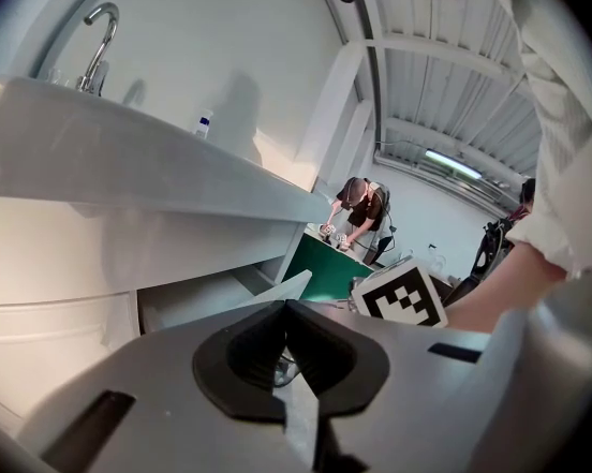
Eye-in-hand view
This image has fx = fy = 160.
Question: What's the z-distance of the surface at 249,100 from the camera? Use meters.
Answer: approximately 0.642 m

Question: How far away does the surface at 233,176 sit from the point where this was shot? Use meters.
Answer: approximately 0.117 m

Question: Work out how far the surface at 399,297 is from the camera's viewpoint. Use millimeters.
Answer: approximately 105 mm

